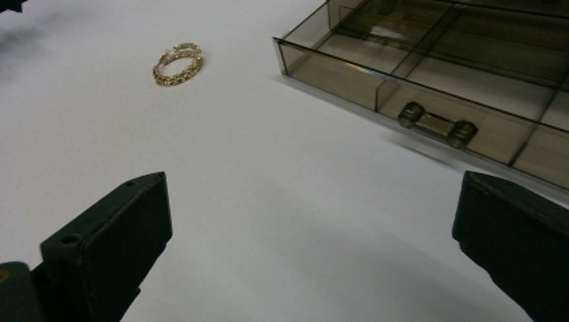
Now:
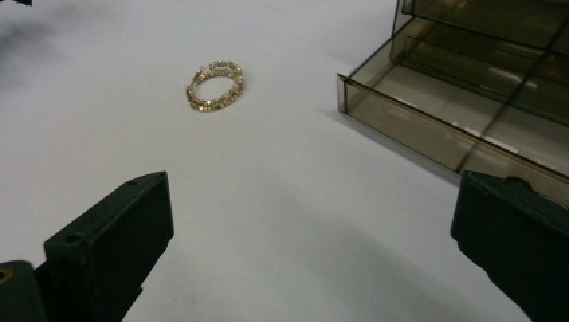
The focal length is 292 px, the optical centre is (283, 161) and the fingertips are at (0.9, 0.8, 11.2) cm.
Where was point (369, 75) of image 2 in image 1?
[307, 40]
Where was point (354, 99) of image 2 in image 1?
[296, 63]
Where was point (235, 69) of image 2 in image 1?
[195, 48]
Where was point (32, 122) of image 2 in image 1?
[21, 108]
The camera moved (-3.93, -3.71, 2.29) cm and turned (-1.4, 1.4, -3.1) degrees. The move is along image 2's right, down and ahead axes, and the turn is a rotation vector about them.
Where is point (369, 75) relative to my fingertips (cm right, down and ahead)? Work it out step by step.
In image 1: (307, 40)
Lens distortion: small
Without the rotation = (307, 40) rotated by (1.4, -1.4, 3.1) degrees = (307, 33)
Shift in x = 307 - 369 = -62 px
Pixels from centre = 307 - 283 = 24 px
Depth = (focal length * move right - pixels from centre * move ahead) / shift = (292 * (-3.93) - 24 * 2.29) / (-62) = (-1147.56 - 54.96) / (-62) = -1202.52 / (-62) = 19.4 cm
Right of the camera = (x - centre x) * depth / focal length = (369 - 283) * 19.4 / 292 = 5.7 cm
Down from the camera = (y - centre y) * depth / focal length = (75 - 161) * 19.4 / 292 = -5.7 cm
From the fingertips = (right, down, depth) - fingertips = (5.7, -5.7, 19.4) - (0.9, 0.8, 11.2) = (4.8, -6.5, 8.2) cm
Is that point where the fingertips would close? no
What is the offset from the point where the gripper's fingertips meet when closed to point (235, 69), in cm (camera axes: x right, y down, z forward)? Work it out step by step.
In image 1: (195, 48)
Lens distortion: small
Without the rotation = (195, 48) rotated by (1.4, -1.4, 3.1) degrees = (193, 34)
Shift in x = 193 - 235 = -42 px
Pixels from centre = 193 - 283 = -90 px
Depth = (focal length * move right - pixels from centre * move ahead) / shift = (292 * (-3.93) - (-90) * 2.29) / (-42) = (-1147.56 - (-206.1)) / (-42) = -941.46 / (-42) = 22.4 cm
Right of the camera = (x - centre x) * depth / focal length = (235 - 283) * 22.4 / 292 = -3.7 cm
Down from the camera = (y - centre y) * depth / focal length = (69 - 161) * 22.4 / 292 = -7.1 cm
From the fingertips = (right, down, depth) - fingertips = (-3.7, -7.1, 22.4) - (0.9, 0.8, 11.2) = (-4.6, -7.9, 11.2) cm
Is that point where the fingertips would close? no
